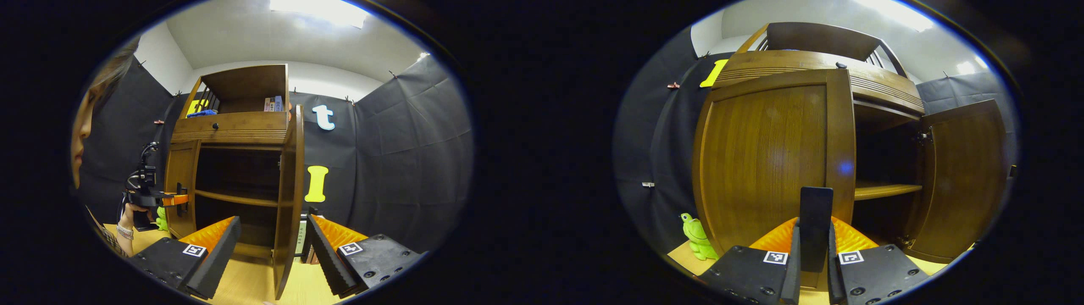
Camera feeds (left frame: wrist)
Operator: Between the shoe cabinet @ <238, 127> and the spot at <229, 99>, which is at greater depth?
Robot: Farther: the spot at <229, 99>
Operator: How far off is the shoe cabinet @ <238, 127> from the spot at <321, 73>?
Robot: Around 176.7 centimetres, point to point.
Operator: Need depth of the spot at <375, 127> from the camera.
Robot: The camera is 79.4 centimetres from the spot at <375, 127>.
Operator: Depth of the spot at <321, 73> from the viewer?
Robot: It's 151.2 centimetres away.
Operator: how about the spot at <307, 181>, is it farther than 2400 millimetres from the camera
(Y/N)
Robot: N
